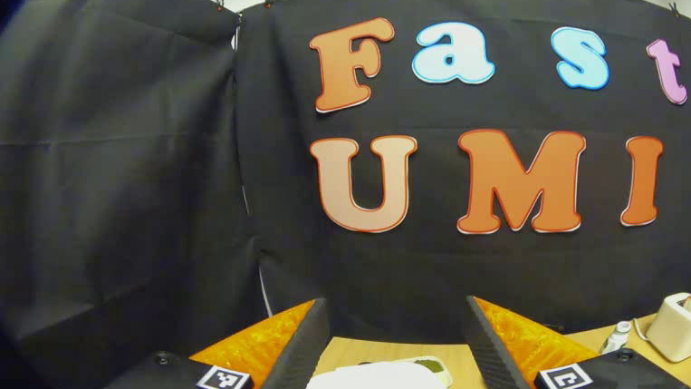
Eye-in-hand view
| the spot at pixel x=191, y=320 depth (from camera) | 69.5 cm. |
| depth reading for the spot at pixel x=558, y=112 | 59.7 cm. |
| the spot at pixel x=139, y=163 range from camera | 61.2 cm. |
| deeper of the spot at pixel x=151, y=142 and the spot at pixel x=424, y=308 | The spot at pixel x=424, y=308. |
